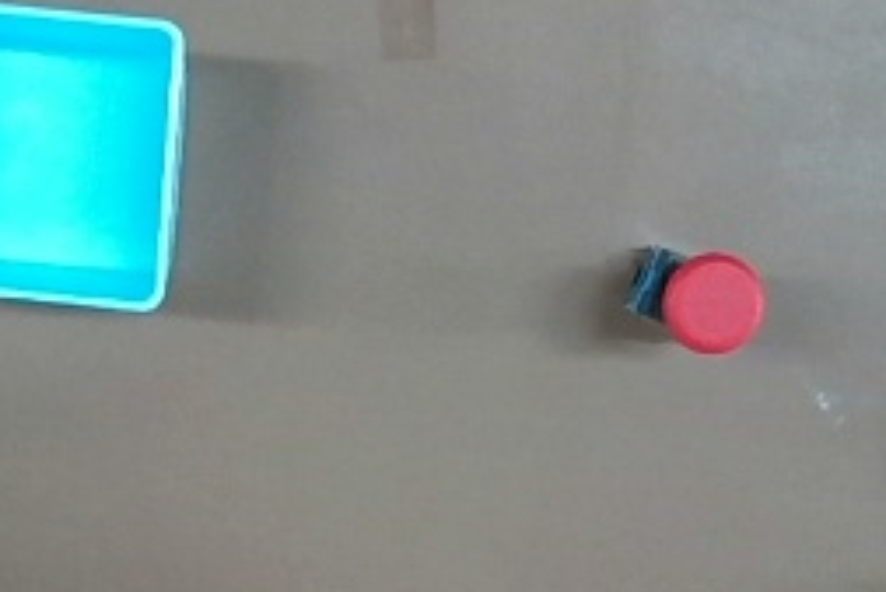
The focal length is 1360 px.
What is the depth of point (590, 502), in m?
0.604
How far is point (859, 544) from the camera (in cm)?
61.1
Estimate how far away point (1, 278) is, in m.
0.540
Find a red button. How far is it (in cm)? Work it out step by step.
Pixel: (712, 296)
Opposite edges: (678, 267), (750, 338)
Size in pixels = sqrt((750 - 678)^2 + (338 - 267)^2) = 101 px
Actual size ≈ 3.9 cm
Depth = focal length * actual size / size in pixels = 1360 * 3.9 / 101 = 52.5 cm
